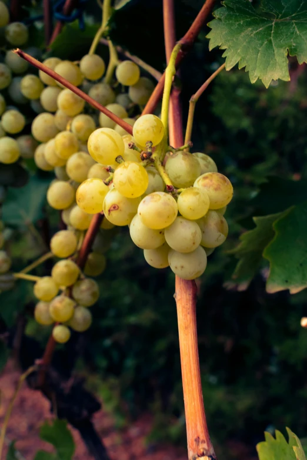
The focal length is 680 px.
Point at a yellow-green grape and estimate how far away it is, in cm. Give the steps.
Pixel: (216, 189)
Endpoints: (203, 174), (228, 202)
Size in the image = √((228 − 203)² + (202 − 174)²) = 38 px
Actual size ≈ 1.5 cm
Depth = focal length × actual size / size in the image = 680 × 1.5 / 38 = 26.8 cm
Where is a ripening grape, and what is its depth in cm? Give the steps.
Pixel: (188, 263)
Endpoints: (169, 264), (206, 262)
Size in the image = √((206 − 169)² + (264 − 262)²) = 37 px
Actual size ≈ 1.5 cm
Depth = focal length × actual size / size in the image = 680 × 1.5 / 37 = 27.6 cm
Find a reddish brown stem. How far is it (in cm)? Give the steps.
Pixel: (74, 89)
Endpoints: (14, 49), (132, 130)
Size in the image = √((132 − 14)² + (130 − 49)²) = 143 px
Actual size ≈ 5.8 cm
Depth = focal length × actual size / size in the image = 680 × 5.8 / 143 = 27.6 cm
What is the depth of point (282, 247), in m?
0.35
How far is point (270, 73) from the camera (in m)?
0.30
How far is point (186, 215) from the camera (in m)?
0.26
